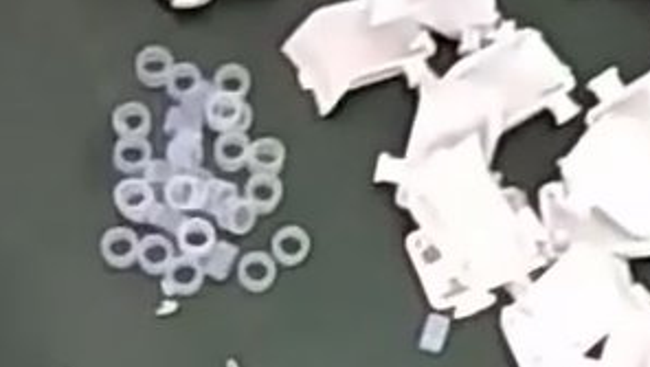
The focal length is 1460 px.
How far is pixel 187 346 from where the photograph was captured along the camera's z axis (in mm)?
347

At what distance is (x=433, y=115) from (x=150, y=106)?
0.229 feet

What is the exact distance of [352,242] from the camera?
35.6 cm

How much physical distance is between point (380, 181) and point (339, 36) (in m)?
0.039

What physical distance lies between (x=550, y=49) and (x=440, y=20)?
0.095ft

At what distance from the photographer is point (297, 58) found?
367mm

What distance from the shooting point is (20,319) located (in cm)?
34.6

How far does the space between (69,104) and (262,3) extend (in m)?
0.055

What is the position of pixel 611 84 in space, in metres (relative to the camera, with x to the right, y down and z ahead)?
(0.072, -0.025, 0.365)

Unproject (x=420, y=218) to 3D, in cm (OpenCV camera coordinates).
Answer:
(2.3, 0.8, 35.1)

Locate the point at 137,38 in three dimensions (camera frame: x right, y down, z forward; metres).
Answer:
(-0.047, -0.036, 0.369)

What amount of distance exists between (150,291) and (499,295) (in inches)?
3.28

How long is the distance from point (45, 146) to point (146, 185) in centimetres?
2.9

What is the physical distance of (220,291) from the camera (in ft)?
1.152

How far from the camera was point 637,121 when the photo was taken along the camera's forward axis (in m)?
0.362

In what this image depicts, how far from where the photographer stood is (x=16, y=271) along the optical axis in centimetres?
35.0

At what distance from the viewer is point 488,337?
0.349 m

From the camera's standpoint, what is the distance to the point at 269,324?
0.350 meters
